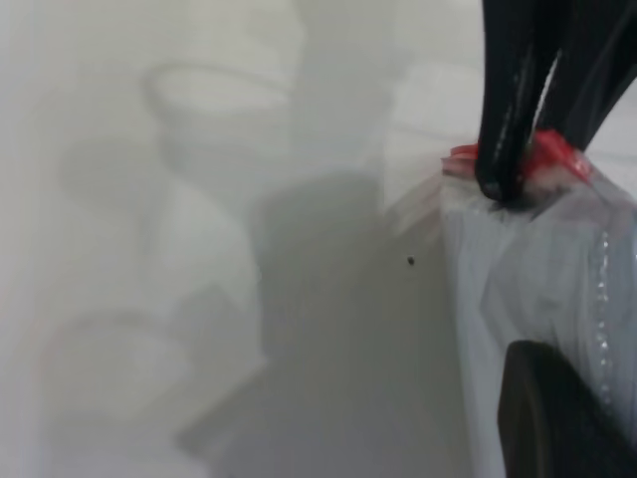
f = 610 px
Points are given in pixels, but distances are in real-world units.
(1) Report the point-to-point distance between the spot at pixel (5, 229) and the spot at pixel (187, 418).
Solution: Looks like 0.110 metres.
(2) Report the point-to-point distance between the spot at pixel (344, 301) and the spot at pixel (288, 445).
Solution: Looks like 0.074 metres.
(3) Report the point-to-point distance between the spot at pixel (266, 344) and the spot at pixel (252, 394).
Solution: Looks like 0.024 metres.
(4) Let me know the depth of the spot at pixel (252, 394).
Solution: Around 0.257 metres.
